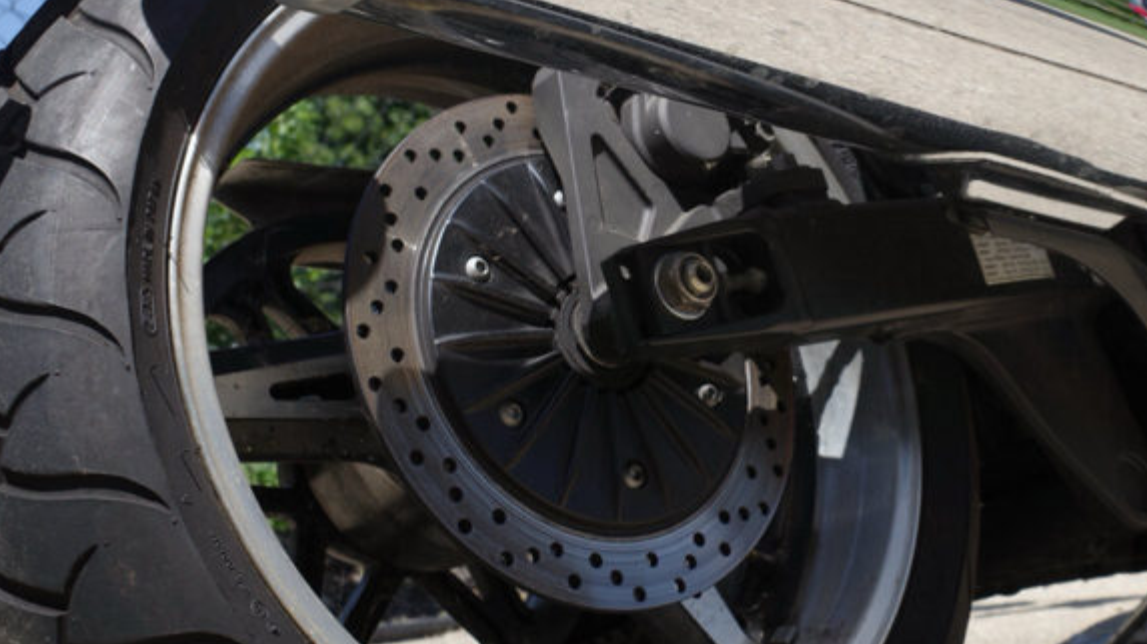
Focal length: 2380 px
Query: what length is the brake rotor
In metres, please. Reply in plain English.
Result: That's around 0.254 m.
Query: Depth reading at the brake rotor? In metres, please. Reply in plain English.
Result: I'd say 1.144 m.
